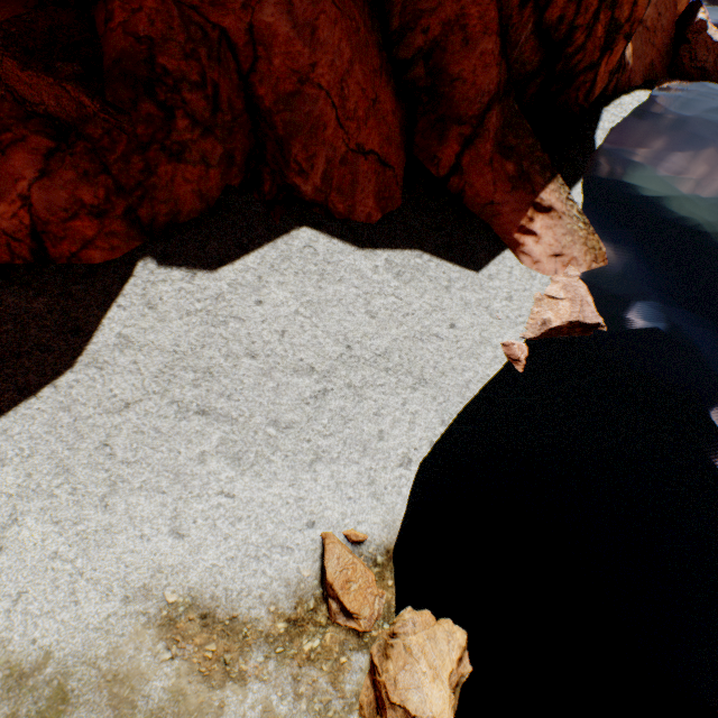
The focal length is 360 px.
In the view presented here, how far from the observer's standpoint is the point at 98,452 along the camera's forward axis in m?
6.58

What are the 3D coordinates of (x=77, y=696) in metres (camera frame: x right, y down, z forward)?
(-3.92, 4.70, 5.01)

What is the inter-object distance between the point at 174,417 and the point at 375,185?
25.2 feet

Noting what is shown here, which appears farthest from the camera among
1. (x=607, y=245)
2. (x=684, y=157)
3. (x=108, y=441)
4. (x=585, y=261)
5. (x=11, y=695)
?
(x=684, y=157)

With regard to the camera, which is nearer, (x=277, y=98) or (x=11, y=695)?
(x=11, y=695)

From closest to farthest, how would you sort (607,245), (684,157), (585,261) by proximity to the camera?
(585,261), (607,245), (684,157)

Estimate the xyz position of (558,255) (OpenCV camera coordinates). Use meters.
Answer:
(6.52, -3.40, 11.76)

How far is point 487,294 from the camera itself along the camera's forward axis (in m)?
10.4

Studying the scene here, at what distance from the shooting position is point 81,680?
5090 mm

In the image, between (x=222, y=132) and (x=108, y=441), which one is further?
(x=222, y=132)

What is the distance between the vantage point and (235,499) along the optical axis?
6672mm

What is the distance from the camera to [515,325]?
10.4m

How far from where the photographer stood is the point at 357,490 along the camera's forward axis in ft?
24.2

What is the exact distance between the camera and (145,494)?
641cm

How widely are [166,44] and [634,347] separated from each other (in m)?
13.7

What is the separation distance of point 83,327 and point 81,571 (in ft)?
14.7

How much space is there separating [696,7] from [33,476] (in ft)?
123

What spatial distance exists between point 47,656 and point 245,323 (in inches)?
239

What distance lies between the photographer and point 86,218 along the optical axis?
7.33m

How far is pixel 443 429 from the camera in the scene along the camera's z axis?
855 centimetres

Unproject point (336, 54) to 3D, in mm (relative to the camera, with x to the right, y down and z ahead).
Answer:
(-562, -7437, 8766)

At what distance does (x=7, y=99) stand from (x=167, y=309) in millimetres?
4948

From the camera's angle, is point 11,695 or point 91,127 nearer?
point 11,695
